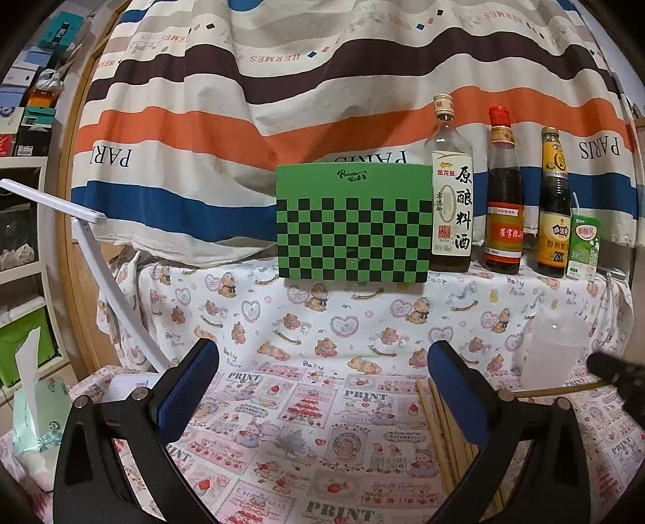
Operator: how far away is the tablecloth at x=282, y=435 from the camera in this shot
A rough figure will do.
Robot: 211 millimetres
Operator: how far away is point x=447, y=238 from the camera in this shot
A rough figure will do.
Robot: 295 millimetres
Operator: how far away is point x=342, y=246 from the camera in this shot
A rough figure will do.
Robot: 269 millimetres
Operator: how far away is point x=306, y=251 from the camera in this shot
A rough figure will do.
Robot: 278 millimetres
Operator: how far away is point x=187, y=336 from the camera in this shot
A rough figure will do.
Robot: 375 millimetres
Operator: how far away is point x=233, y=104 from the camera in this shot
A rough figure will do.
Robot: 281 millimetres
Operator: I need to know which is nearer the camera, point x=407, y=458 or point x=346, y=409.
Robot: point x=407, y=458
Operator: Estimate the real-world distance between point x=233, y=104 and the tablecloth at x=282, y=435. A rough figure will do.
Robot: 421 millimetres
